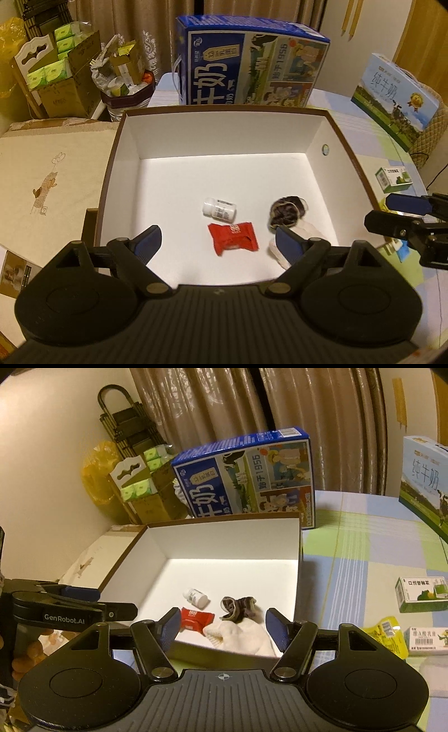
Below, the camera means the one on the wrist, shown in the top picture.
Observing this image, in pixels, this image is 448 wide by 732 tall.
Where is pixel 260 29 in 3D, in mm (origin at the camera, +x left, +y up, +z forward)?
(-66, 236, 268)

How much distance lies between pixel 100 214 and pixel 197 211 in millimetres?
165

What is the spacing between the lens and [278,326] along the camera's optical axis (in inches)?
1.62

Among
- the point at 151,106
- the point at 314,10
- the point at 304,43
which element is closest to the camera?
the point at 304,43

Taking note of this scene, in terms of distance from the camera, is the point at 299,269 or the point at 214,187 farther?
the point at 214,187

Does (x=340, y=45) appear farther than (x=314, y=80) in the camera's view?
Yes

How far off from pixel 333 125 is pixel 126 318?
0.372 m

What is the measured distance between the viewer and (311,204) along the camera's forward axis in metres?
0.351

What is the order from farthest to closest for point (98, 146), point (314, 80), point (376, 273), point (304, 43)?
1. point (98, 146)
2. point (314, 80)
3. point (304, 43)
4. point (376, 273)

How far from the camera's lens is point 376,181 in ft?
1.304

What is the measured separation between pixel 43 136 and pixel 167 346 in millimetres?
1213

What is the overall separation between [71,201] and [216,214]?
1.981 feet

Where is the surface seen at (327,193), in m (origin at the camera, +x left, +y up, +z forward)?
(-0.198, -0.031, 0.344)

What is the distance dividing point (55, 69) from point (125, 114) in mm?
783

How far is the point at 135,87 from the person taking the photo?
0.917 metres

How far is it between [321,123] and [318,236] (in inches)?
7.95

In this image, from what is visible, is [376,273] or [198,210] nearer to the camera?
[376,273]

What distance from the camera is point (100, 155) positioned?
2.440 ft

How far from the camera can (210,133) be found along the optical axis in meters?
0.348

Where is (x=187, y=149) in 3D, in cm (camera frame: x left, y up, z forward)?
(5.7, 5.1, 37.4)

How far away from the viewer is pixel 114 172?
243 mm

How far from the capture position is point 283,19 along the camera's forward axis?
1.051 metres

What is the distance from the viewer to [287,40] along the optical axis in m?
0.291
